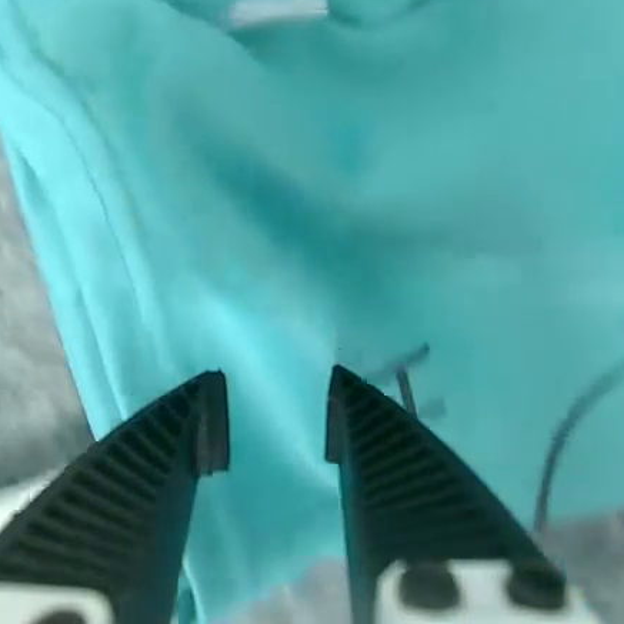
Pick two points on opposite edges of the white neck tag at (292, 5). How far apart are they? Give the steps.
Actual size ~ 1.9 cm
Endpoints: (228, 15), (327, 1)
Size in the image = sqrt((327 - 228)**2 + (15 - 1)**2) = 100 px
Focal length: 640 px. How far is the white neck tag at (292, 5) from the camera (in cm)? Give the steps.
Distance from the camera = focal length * actual size / size in the image = 640 * 1.9 / 100 = 12.2 cm
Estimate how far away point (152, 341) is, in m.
0.14
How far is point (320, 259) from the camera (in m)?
0.14
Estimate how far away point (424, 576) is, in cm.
7.6
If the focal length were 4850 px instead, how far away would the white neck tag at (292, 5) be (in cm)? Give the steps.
Distance from the camera = focal length * actual size / size in the image = 4850 * 1.9 / 100 = 92.2 cm
